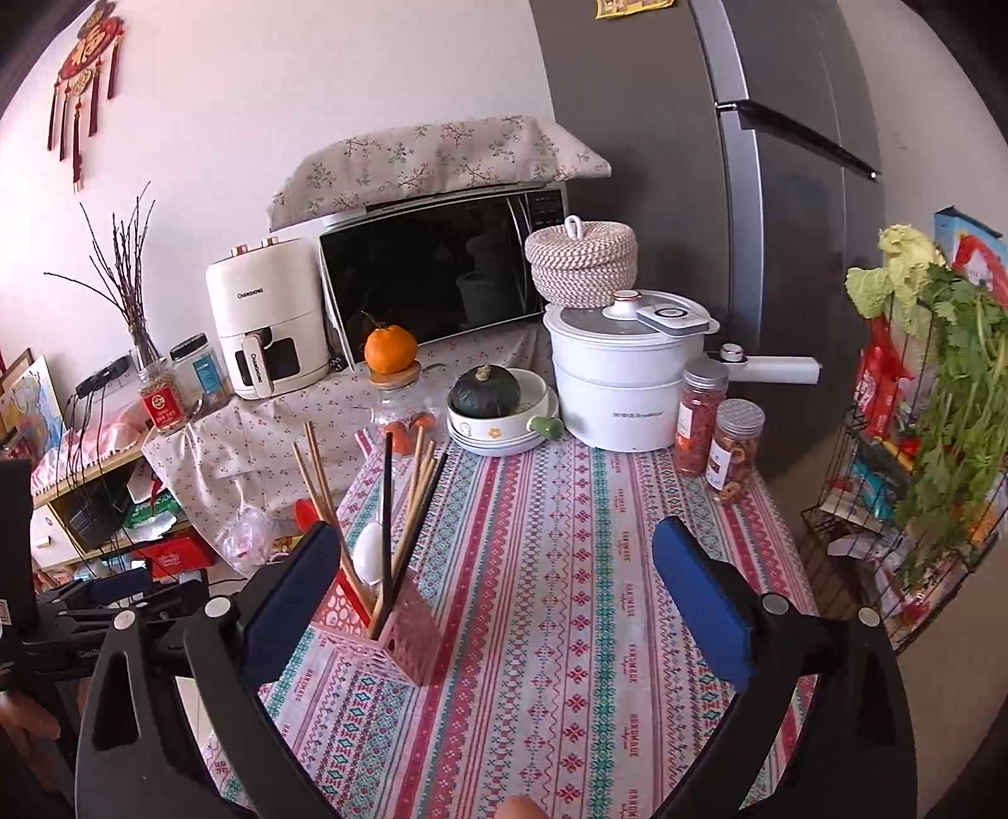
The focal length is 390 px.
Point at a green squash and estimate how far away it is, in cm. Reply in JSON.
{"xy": [488, 390], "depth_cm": 54.8}
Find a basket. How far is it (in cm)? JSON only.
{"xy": [579, 260], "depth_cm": 47.2}
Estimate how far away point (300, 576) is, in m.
0.086
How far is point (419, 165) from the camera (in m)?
0.522
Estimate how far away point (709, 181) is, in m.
0.497
